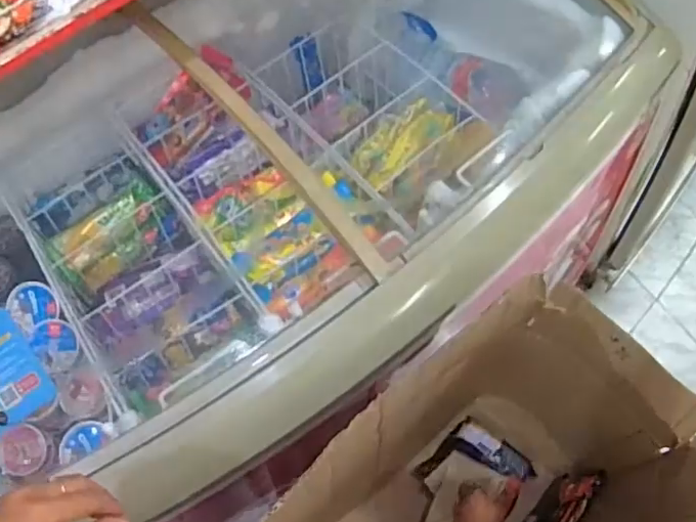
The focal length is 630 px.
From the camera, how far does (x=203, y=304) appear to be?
0.812 m

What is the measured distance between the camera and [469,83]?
0.896 meters

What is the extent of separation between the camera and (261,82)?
37.47 inches

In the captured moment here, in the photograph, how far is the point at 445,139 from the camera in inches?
36.01

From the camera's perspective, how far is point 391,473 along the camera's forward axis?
2.852 feet

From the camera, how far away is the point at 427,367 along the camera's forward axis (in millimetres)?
597

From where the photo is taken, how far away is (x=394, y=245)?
2.189 ft

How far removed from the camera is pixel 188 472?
55.4 centimetres
